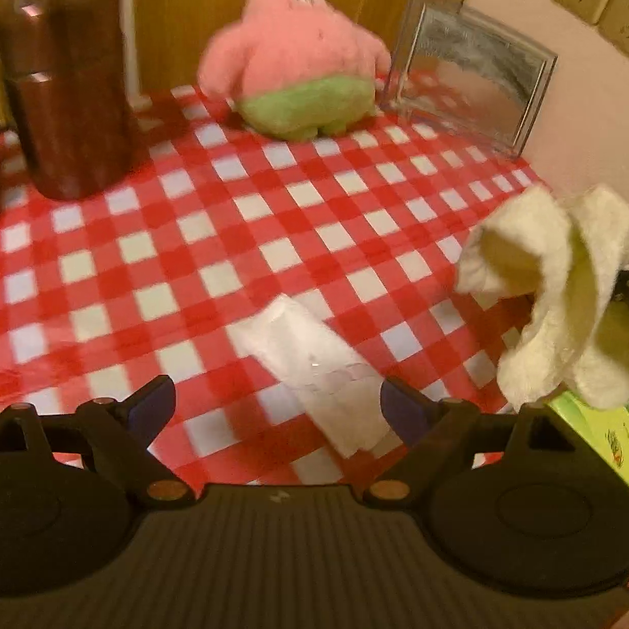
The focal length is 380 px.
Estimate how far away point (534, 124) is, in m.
0.441
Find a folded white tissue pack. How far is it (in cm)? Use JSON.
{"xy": [313, 369], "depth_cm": 24.8}
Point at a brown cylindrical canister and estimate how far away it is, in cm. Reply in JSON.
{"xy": [70, 98], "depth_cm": 24.0}
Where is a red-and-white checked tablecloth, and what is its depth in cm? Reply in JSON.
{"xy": [187, 251], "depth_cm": 31.0}
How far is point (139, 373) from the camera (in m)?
0.254
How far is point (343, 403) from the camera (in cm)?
24.0
